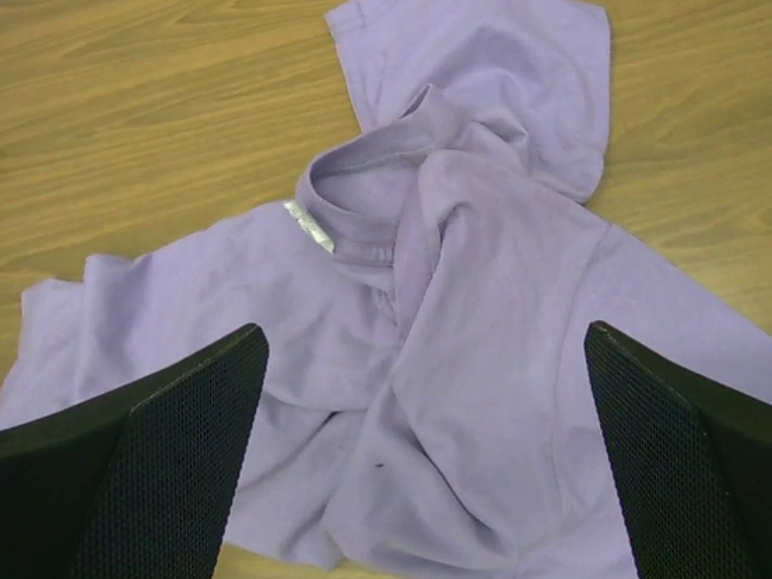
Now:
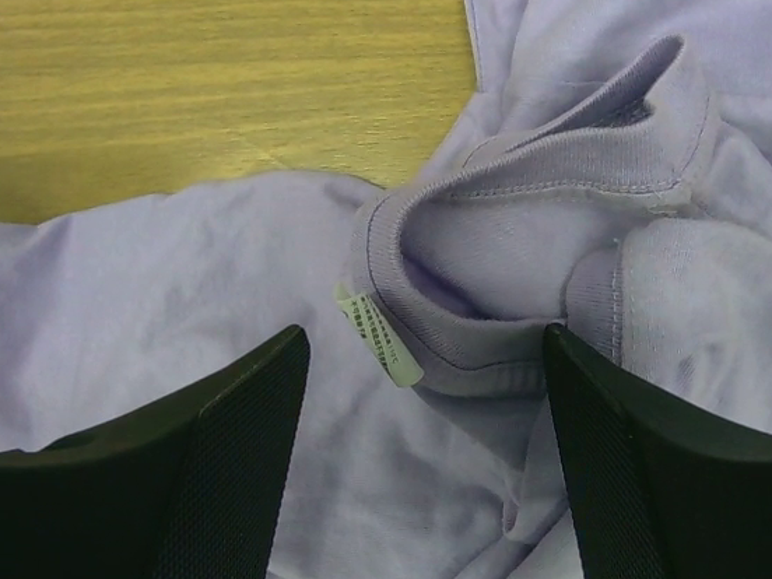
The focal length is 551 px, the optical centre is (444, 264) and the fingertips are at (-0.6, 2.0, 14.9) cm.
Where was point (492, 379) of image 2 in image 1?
[374, 253]
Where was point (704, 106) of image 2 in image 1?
[449, 112]
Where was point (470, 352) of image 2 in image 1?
[356, 231]
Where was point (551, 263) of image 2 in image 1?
[395, 196]
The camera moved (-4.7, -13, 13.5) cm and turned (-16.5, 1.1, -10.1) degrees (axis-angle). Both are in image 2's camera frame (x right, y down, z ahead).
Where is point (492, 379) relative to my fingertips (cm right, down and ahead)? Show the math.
Match in image 1: (374, 253)
Lens distortion: small
Corrected for the turn = (374, 253) rotated by (16.5, -1.1, 10.1) degrees = (377, 75)
Disparity in y = 75 - 379 = -304 px
Pixels from centre = 75 - 264 = -189 px
Depth = (focal length × move down - pixels from centre × move ahead) / disparity = (551 × (-13) - (-189) × 13.5) / (-304) = (-7163 - (-2551.5)) / (-304) = -4611.5 / (-304) = 15.2 cm
Right of the camera = (x - centre x) × depth / focal length = (492 - 444) × 15.2 / 551 = 1.3 cm
Down from the camera = (y - centre y) × depth / focal length = (379 - 264) × 15.2 / 551 = 3.2 cm
Offset = (right, down, depth) - fingertips = (1.3, 3.2, 15.2) - (-0.6, 2.0, 14.9) = (1.9, 1.2, 0.3) cm
If I closed now, would that point be between the fingertips? maybe
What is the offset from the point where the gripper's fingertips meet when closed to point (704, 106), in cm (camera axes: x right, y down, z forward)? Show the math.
Match in image 1: (449, 112)
Lens distortion: small
Corrected for the turn = (449, 112) rotated by (16.5, -1.1, 10.1) degrees = (484, -75)
Disparity in x = 484 - 704 = -220 px
Pixels from centre = 484 - 444 = 40 px
Depth = (focal length × move right - pixels from centre × move ahead) / disparity = (551 × (-4.7) - 40 × 13.5) / (-220) = (-2589.7 - 540) / (-220) = -3129.7 / (-220) = 14.2 cm
Right of the camera = (x - centre x) × depth / focal length = (704 - 444) × 14.2 / 551 = 6.7 cm
Down from the camera = (y - centre y) × depth / focal length = (106 - 264) × 14.2 / 551 = -4.1 cm
Offset = (right, down, depth) - fingertips = (6.7, -4.1, 14.2) - (-0.6, 2.0, 14.9) = (7.3, -6.1, -0.7) cm
If I closed now, would that point be between the fingertips? no
